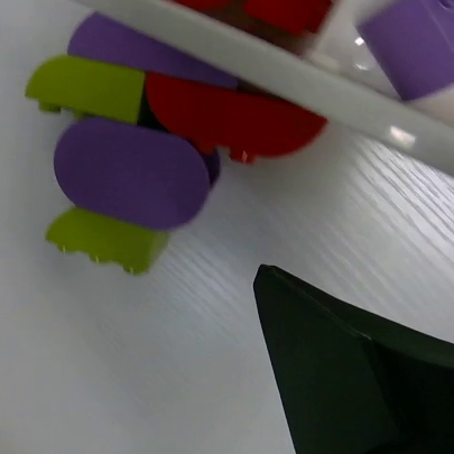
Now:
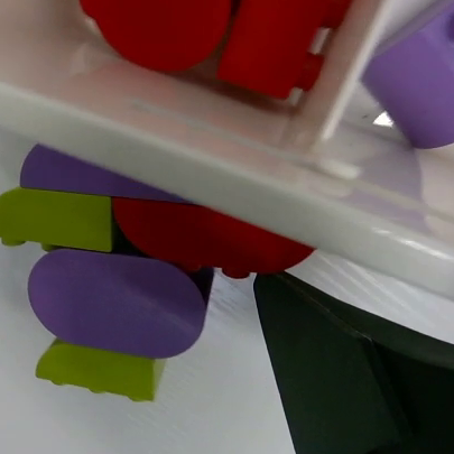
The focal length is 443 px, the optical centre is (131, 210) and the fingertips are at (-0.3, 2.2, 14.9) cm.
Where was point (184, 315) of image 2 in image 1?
[190, 191]
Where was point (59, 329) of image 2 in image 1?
[76, 193]
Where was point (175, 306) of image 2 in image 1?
[183, 182]
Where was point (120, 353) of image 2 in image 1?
[126, 223]
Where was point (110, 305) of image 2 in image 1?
[126, 174]
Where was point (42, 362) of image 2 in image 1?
[53, 227]
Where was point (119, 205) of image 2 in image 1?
[151, 81]
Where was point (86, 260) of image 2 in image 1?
[112, 131]
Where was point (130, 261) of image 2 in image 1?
[151, 134]
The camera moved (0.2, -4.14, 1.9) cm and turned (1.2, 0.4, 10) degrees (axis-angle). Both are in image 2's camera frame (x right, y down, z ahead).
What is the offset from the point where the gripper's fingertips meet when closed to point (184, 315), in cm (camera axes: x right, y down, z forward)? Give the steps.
Same point in image 1: (190, 191)
Lens distortion: small
Corrected for the turn = (190, 191) rotated by (-1.2, -0.4, -10) degrees = (183, 191)
Parallax in y = 191 - 315 = -124 px
Pixels from centre = 191 - 210 = -19 px
Depth = (focal length * move down - pixels from centre * move ahead) / parallax = (443 * (-4.14) - (-19) * 1.9) / (-124) = (-1834.02 - (-36.1)) / (-124) = -1797.92 / (-124) = 14.5 cm
Right of the camera = (x - centre x) * depth / focal length = (184 - 131) * 14.5 / 443 = 1.7 cm
Down from the camera = (y - centre y) * depth / focal length = (315 - 210) * 14.5 / 443 = 3.4 cm
From the fingertips = (right, down, depth) - fingertips = (1.7, 3.4, 14.5) - (-0.3, 2.2, 14.9) = (2.0, 1.2, -0.4) cm
Would closing now pinch that exact spot? yes
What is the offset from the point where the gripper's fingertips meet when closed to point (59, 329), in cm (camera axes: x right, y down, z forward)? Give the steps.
Same point in image 1: (76, 193)
Lens distortion: small
Corrected for the turn = (76, 193) rotated by (-1.2, -0.4, -10) degrees = (72, 212)
Parallax in y = 212 - 329 = -117 px
Pixels from centre = 212 - 210 = 2 px
Depth = (focal length * move down - pixels from centre * move ahead) / parallax = (443 * (-4.14) - 2 * 1.9) / (-117) = (-1834.02 - 3.8) / (-117) = -1837.82 / (-117) = 15.7 cm
Right of the camera = (x - centre x) * depth / focal length = (59 - 131) * 15.7 / 443 = -2.6 cm
Down from the camera = (y - centre y) * depth / focal length = (329 - 210) * 15.7 / 443 = 4.2 cm
From the fingertips = (right, down, depth) - fingertips = (-2.6, 4.2, 15.7) - (-0.3, 2.2, 14.9) = (-2.3, 2.0, 0.8) cm
Would closing now pinch that exact spot? no
